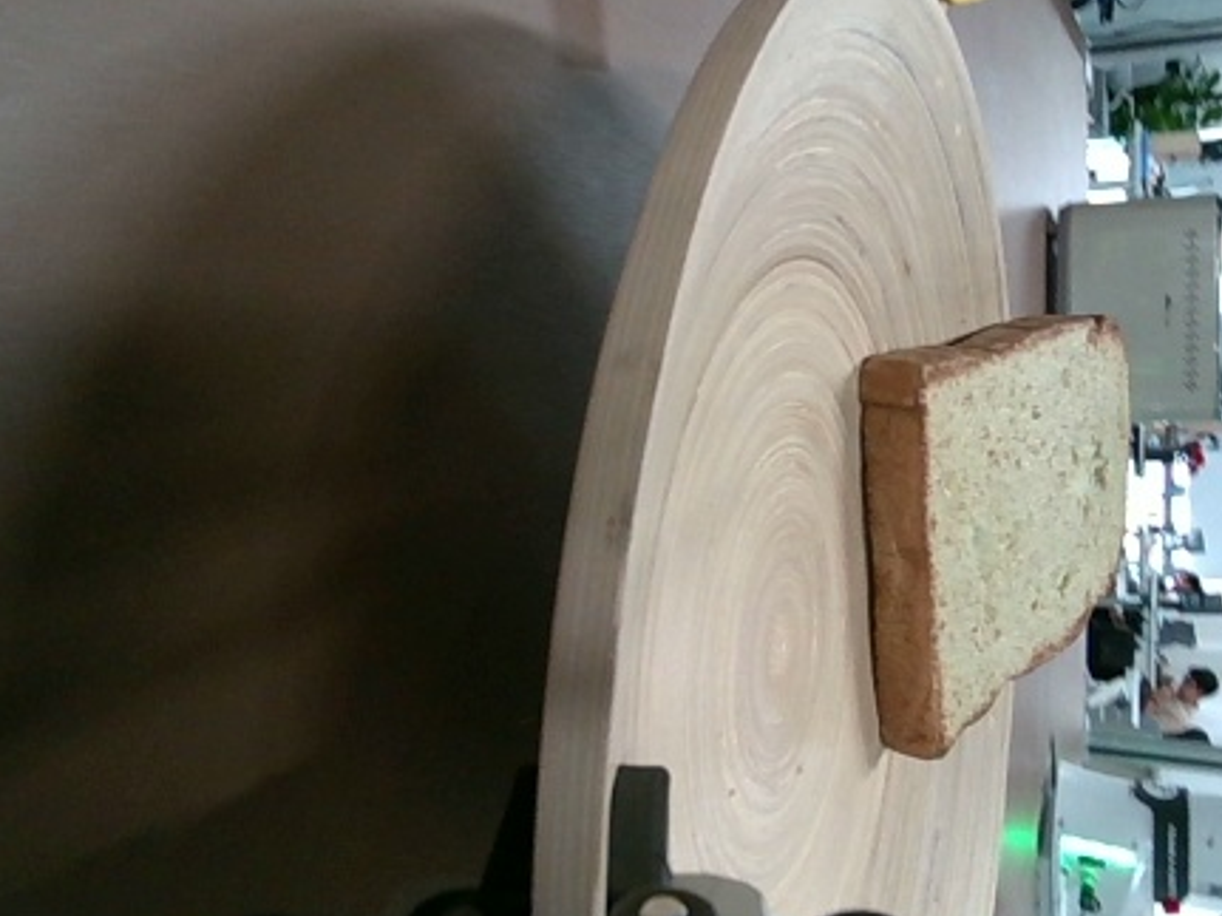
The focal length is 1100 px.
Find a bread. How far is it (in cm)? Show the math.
Position in the image: (996, 432)
Opposite edges: (992, 328), (1003, 685)
Size in pixels = sqrt((1003 - 992)**2 + (685 - 328)**2) = 357 px
Physical size ~ 10.6 cm
Depth = focal length * physical size / size in pixels = 1100 * 10.6 / 357 = 32.7 cm
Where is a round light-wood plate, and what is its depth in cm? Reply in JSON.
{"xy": [817, 225], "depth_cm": 23.8}
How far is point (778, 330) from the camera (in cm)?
23.3
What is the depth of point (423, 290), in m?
0.198
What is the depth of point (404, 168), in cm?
19.2
